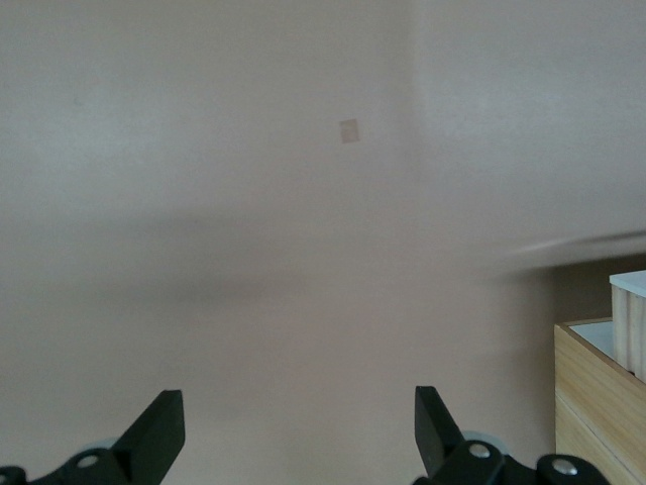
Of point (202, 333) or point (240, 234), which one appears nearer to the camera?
point (240, 234)

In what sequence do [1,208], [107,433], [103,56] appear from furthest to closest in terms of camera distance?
[107,433] → [1,208] → [103,56]

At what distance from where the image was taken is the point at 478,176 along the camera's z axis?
0.534 m

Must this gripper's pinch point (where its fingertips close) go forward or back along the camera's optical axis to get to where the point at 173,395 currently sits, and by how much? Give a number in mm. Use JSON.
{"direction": "back", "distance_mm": 22}

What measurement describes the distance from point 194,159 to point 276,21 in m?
0.210

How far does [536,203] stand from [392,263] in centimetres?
21.6

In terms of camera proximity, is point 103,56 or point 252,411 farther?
point 252,411

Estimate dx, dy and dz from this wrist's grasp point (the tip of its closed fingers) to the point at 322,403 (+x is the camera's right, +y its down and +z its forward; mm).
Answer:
(4, 188, 460)

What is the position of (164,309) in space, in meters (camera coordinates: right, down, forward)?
(-0.248, 0.096, 0.596)

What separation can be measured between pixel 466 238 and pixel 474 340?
158 mm

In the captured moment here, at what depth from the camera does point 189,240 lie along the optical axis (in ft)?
1.869

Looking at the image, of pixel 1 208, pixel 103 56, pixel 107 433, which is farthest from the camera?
pixel 107 433

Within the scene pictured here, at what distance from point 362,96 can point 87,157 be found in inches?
15.48

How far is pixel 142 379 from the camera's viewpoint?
0.626m

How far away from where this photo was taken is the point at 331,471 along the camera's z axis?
65.5 centimetres

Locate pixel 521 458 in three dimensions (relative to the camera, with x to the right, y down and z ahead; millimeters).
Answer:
(319, 346, 635)

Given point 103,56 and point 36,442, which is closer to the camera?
point 103,56

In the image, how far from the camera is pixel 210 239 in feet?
1.865

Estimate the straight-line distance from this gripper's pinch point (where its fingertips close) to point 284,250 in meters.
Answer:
0.411

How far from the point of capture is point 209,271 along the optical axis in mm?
579

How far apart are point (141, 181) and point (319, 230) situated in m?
0.261

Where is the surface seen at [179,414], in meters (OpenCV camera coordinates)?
(-0.056, 0.063, 0.147)

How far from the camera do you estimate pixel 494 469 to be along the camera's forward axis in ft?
0.315

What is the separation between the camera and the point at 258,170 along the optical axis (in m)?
0.543

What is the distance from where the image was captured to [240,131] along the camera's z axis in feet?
1.744

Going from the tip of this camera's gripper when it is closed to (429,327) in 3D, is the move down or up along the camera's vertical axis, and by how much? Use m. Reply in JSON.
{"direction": "down", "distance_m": 0.059}

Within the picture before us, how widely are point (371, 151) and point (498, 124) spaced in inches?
6.71
